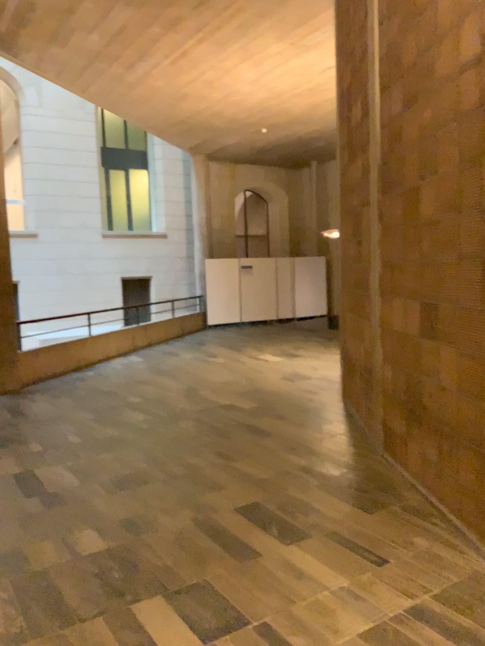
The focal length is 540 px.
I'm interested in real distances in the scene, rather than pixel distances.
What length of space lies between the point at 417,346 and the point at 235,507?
161cm

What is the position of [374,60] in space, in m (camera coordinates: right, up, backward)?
(1.01, 2.01, -4.18)

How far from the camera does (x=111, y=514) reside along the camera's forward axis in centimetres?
349

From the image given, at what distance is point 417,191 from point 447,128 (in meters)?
0.51

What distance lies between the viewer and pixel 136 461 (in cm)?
445

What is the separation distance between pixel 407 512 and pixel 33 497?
2.54 m

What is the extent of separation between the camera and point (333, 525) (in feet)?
10.7

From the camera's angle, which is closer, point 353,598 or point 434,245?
point 353,598

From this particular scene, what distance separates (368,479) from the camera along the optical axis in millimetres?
3922

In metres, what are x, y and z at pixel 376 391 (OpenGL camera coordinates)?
(1.10, -0.58, -4.48)

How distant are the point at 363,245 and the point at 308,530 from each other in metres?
2.43

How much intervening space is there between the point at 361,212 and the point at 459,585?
295cm

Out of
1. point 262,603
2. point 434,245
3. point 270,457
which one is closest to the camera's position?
point 262,603

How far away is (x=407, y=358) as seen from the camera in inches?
149

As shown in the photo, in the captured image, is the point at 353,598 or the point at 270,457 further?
the point at 270,457

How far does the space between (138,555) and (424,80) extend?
10.7 feet

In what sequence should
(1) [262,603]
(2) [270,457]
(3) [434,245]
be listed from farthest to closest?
(2) [270,457] > (3) [434,245] > (1) [262,603]

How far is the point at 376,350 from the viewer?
4457 mm

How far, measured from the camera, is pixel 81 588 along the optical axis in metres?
2.70

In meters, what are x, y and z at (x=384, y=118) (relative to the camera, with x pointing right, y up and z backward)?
(1.06, 1.52, -4.07)

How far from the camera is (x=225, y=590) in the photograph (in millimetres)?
2635

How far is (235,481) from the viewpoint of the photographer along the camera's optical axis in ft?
13.0
